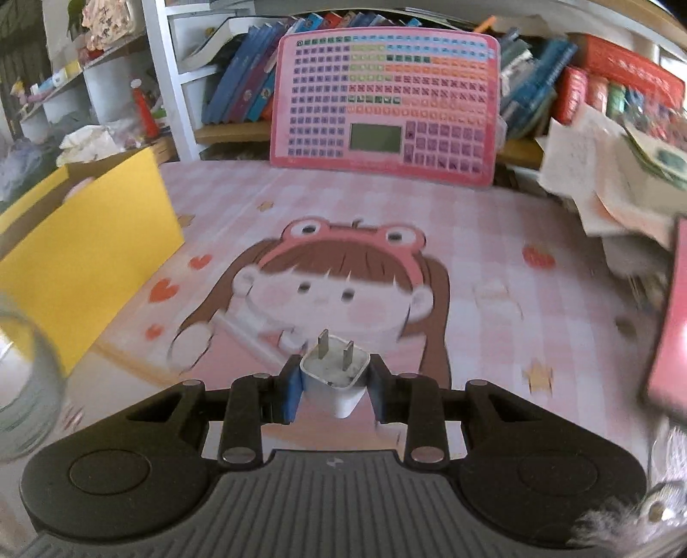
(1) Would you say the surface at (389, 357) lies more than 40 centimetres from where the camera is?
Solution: no
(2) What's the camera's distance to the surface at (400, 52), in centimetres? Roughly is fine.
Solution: 33 centimetres from the camera.
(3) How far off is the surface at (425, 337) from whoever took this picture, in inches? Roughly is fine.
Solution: Its depth is about 8 inches.
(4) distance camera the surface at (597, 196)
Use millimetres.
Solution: Close to 200 millimetres.
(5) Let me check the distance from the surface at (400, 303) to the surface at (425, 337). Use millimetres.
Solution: They're about 37 millimetres apart.
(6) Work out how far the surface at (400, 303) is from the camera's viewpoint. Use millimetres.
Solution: Roughly 241 millimetres.
